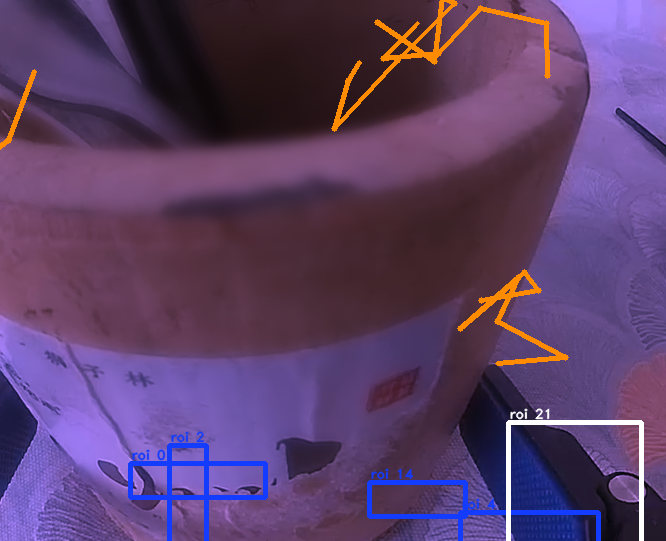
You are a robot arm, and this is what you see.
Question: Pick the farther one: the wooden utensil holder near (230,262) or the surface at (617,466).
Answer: The surface at (617,466)

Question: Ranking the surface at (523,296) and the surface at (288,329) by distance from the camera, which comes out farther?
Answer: The surface at (523,296)

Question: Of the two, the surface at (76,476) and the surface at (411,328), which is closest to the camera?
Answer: The surface at (411,328)

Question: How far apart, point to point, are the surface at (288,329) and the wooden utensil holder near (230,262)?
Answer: 0.9 centimeters

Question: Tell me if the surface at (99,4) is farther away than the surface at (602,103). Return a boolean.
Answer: False

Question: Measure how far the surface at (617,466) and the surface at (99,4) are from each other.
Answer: 16.6 centimeters

